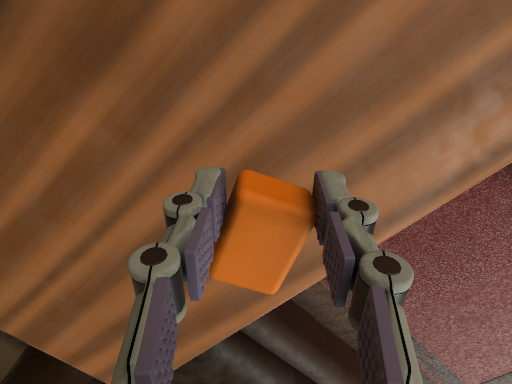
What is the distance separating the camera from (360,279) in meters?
0.094

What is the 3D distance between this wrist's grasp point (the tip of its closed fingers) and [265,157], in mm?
130

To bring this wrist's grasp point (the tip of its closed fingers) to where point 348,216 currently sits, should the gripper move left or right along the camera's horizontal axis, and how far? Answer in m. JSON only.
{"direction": "right", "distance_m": 0.028}

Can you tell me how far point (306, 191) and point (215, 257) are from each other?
0.172ft

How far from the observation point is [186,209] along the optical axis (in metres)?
0.118

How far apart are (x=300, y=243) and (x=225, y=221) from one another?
0.114 ft

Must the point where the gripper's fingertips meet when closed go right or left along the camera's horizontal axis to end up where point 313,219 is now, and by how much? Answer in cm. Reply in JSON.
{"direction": "right", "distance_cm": 1.9}

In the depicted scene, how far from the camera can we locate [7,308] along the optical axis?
0.372 meters

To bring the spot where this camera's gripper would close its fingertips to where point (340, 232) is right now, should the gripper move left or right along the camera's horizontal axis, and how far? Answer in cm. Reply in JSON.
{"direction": "right", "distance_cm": 2.3}

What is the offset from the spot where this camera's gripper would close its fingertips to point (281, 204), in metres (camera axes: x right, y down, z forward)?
(0.005, -0.003, -0.004)

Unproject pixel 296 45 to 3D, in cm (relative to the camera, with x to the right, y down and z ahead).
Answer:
(2.8, -10.0, 22.2)

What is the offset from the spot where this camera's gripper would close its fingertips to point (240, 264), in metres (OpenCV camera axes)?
(-0.013, 0.026, 0.011)

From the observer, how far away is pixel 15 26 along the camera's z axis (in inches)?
8.77

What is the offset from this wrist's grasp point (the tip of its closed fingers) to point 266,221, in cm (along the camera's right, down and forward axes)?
(-0.1, 0.5, -0.2)

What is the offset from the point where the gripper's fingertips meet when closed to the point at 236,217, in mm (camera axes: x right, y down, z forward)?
(-14, 3, -2)

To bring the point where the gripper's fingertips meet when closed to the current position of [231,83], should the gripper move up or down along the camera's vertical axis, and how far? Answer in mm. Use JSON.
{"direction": "up", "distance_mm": 87}

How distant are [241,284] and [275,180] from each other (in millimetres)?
53

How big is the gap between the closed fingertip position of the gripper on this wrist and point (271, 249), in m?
0.019

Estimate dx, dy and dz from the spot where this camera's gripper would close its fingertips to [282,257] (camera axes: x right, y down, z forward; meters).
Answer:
(0.007, 0.022, 0.008)

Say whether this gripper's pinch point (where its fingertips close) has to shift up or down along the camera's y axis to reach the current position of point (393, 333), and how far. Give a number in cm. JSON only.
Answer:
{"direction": "down", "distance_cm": 2.5}
